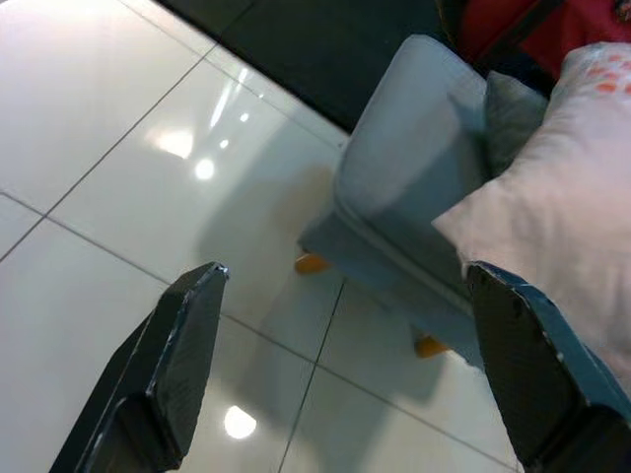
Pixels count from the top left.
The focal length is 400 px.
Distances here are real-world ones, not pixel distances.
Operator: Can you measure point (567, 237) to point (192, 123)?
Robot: It's about 0.804 m.
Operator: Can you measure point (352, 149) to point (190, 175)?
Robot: It's about 0.423 m.
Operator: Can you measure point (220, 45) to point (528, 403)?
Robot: It's about 1.209 m.
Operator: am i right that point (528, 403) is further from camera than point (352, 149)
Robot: No
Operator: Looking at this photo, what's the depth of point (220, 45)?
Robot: Looks like 1.106 m.
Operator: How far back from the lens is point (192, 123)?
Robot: Maybe 0.924 m.
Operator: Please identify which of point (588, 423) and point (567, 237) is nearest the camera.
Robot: Point (588, 423) is closest.
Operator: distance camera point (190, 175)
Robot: Estimated at 0.864 m.
